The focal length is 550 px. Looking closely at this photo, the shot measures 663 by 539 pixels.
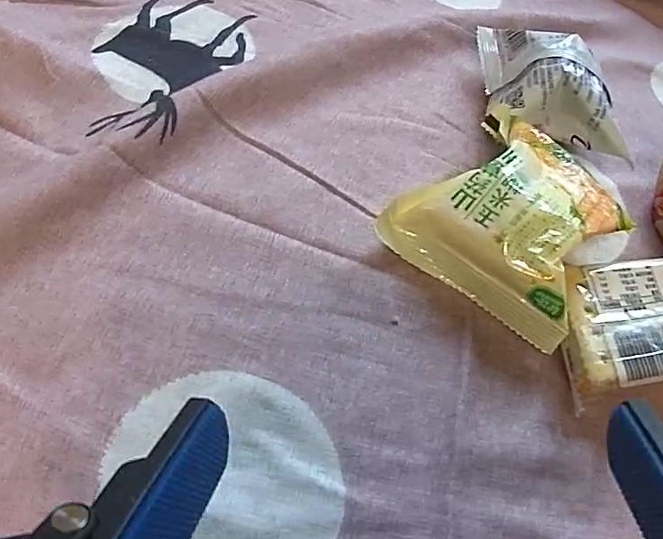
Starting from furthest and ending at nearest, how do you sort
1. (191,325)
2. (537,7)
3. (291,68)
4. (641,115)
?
(537,7) → (641,115) → (291,68) → (191,325)

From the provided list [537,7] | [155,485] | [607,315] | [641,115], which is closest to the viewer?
[155,485]

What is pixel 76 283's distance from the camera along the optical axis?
157mm

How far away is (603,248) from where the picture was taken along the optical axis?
22.8 cm

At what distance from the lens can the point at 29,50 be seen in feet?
0.597

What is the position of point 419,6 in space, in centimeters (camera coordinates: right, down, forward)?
(4.6, -14.9, 28.1)

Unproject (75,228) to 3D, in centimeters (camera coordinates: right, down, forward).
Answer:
(-8.4, -1.3, 16.4)

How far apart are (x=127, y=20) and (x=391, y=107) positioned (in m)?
0.129

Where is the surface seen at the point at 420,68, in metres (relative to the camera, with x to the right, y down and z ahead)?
(0.042, -0.099, 0.253)

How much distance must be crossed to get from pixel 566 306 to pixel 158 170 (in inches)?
6.14

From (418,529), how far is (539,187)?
0.126 metres

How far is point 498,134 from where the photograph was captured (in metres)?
0.220

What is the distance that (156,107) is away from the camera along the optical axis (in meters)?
0.184

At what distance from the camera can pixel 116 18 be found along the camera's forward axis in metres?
0.214

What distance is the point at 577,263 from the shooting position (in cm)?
21.7

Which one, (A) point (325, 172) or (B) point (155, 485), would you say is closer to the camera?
(B) point (155, 485)

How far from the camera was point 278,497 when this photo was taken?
0.467 ft

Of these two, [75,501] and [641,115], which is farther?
[641,115]

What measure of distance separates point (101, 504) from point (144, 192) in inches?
4.74

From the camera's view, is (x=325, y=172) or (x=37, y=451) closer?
(x=37, y=451)

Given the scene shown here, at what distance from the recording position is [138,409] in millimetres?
145

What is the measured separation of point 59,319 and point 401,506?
11.6 cm

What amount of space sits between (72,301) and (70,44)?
0.378 ft
